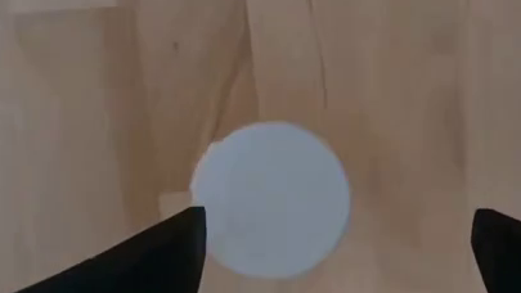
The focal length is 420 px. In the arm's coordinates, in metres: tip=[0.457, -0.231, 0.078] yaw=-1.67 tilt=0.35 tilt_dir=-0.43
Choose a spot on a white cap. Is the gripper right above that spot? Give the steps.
White cap: pixel (272, 197)
Where the gripper would land: (340, 223)
Offset right in the image ≈ -0.020 m
Offset up in the image ≈ 0.008 m
Image right, in the arm's axes = (cos(yaw), sin(yaw)) = (cos(-1.67), sin(-1.67)) = (-0.099, -0.995)
Image up, in the arm's axes = (-sin(yaw), cos(yaw)) = (0.995, -0.099)
Move = offset right × image right + offset up × image up = -0.020 × (-0.099, -0.995) + 0.008 × (0.995, -0.099) = (0.010, 0.019) m
Target = tip + move = (0.457, -0.231) + (0.010, 0.019) = (0.467, -0.212) m
Distance to move = √(0.010² + 0.019²) = 0.021 m
Lined up (within 0.02 m)? 0.021 ≥ 0.02, so no
